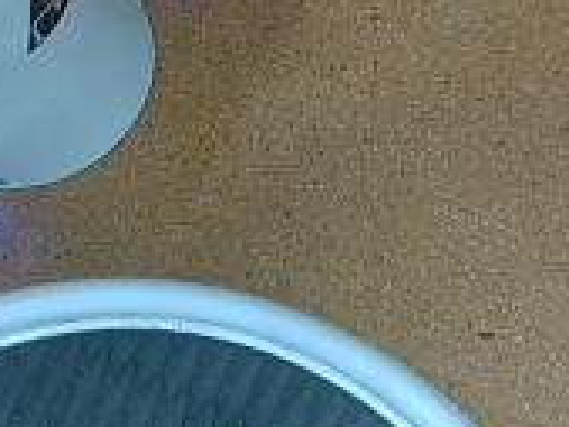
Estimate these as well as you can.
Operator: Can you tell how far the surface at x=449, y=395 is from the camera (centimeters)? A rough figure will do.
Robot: 50
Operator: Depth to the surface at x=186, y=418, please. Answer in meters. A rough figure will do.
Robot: 0.33
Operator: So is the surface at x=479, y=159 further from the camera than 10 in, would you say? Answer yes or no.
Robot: yes
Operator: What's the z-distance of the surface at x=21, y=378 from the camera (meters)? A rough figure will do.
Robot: 0.34
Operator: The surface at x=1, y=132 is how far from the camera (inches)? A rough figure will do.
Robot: 20
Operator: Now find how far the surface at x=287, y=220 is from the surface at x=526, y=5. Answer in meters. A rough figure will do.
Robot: 0.17
